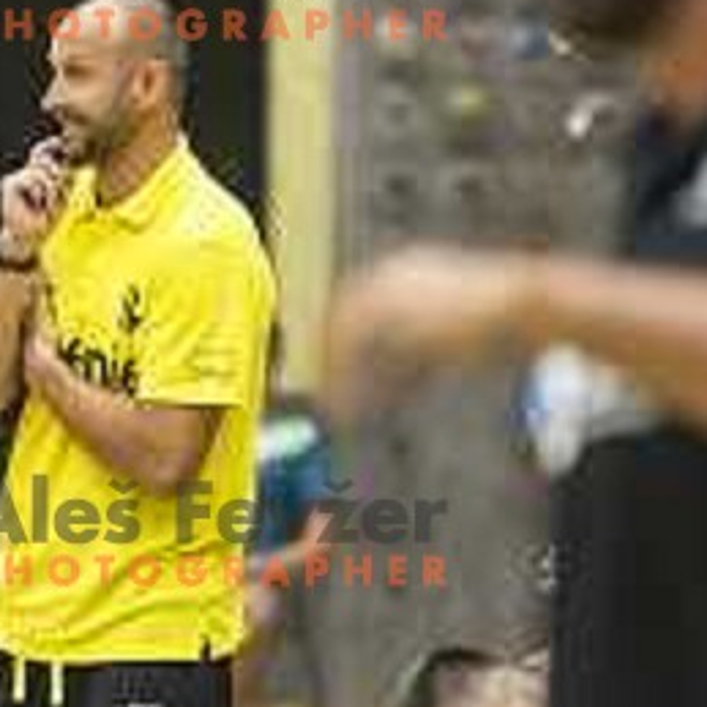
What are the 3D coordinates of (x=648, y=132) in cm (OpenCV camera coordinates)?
(25, -19, 756)

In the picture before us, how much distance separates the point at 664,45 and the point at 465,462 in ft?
15.6

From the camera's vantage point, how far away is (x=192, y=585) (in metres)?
11.8

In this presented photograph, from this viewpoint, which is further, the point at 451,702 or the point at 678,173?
the point at 451,702

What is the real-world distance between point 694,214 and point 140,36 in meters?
4.75

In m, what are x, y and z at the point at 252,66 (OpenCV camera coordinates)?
(-0.14, -0.39, 12.06)

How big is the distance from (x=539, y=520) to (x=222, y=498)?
50cm

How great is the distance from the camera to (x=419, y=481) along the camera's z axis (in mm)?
12190

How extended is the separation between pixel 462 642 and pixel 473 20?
93 cm

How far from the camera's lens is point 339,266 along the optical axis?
1216 centimetres

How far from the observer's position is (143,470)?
38.4 ft

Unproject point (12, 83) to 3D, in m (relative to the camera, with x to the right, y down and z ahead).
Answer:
(-0.48, -0.38, 12.30)

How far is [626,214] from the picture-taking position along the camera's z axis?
7.63m

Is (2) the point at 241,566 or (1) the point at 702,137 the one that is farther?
(2) the point at 241,566

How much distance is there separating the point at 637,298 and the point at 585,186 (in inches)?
187

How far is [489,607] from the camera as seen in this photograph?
12449mm

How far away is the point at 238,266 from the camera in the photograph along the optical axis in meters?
11.9

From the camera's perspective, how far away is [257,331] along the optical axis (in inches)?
467

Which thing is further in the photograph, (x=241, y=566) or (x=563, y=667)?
(x=241, y=566)

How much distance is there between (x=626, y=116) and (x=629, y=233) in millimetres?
3090

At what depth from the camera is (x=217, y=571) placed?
467 inches
